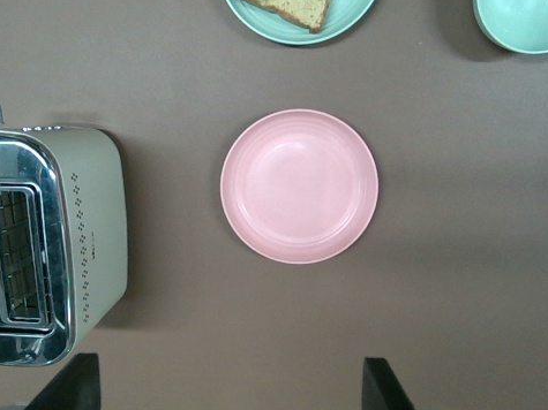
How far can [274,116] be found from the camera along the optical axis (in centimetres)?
56.0

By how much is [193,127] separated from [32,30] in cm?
23.9

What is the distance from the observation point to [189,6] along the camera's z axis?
21.61 inches

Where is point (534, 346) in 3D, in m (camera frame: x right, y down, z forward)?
(0.357, 0.194, 0.615)

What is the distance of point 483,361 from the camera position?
62.4cm

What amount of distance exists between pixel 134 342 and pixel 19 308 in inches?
8.59

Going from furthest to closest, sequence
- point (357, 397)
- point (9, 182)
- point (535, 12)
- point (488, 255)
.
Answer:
point (357, 397) > point (488, 255) > point (535, 12) > point (9, 182)

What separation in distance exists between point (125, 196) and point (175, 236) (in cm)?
8.8

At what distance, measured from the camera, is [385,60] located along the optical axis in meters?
0.552

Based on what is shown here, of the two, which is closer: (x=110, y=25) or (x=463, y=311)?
(x=110, y=25)

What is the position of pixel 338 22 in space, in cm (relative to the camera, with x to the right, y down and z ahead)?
(7.6, -21.6, 53.3)

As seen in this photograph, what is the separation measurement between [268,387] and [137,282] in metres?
0.244

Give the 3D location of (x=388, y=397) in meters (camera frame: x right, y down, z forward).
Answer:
(0.031, 0.053, 0.122)

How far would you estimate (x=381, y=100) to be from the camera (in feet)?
1.843

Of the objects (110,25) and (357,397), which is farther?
(357,397)

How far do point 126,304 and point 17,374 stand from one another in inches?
8.55

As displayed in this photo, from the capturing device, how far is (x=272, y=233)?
599 millimetres

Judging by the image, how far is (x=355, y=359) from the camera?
2.078ft

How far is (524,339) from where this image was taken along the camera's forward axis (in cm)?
61.4

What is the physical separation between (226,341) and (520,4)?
565 millimetres

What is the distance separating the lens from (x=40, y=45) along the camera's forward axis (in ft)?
1.856

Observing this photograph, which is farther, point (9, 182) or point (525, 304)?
point (525, 304)

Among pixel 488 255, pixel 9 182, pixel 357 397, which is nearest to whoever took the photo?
pixel 9 182
